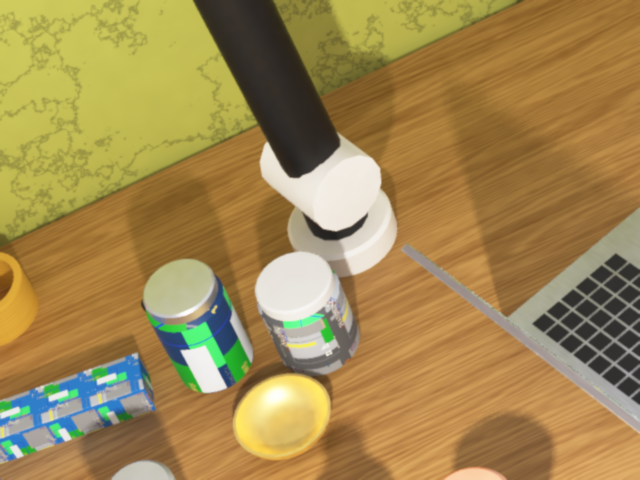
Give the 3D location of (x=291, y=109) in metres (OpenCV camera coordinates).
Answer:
(-0.027, -0.122, 1.689)

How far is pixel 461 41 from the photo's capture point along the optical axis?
2024 mm

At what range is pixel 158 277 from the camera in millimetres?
1737

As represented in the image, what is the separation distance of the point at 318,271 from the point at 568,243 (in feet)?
0.85

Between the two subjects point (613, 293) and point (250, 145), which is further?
point (250, 145)

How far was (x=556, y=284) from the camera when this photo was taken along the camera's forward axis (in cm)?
174.6

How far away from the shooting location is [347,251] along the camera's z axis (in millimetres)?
1815

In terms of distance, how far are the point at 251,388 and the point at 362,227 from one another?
0.20 m

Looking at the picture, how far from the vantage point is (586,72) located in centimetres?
193.9

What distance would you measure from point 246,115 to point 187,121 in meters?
0.07

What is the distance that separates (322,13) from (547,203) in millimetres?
335

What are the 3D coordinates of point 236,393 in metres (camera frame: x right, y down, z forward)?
(-0.082, 0.151, 1.780)

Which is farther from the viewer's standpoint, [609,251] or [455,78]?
[455,78]

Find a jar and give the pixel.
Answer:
(197,325)

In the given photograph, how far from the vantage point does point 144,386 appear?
5.819 ft

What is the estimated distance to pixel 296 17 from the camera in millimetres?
1956

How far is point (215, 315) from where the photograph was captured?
171.7 cm

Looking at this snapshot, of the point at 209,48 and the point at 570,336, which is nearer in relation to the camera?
the point at 570,336
